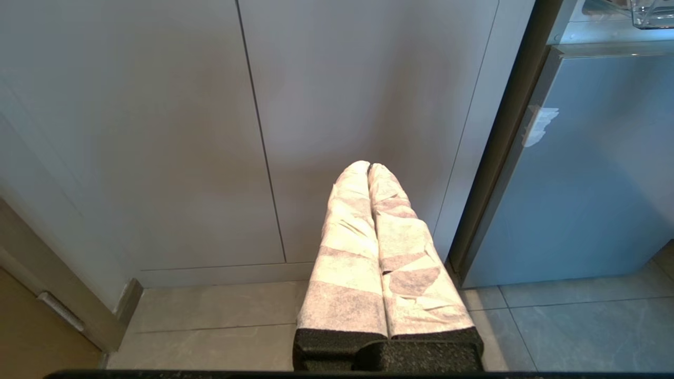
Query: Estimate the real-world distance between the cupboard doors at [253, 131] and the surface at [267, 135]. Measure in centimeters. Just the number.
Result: 3.1
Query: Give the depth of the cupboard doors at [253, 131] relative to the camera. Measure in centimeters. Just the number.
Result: 75.8
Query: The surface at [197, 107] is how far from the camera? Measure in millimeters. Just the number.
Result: 706
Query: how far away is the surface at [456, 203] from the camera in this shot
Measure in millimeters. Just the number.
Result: 967
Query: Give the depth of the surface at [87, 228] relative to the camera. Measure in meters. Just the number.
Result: 0.883
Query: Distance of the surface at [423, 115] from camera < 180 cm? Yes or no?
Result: yes
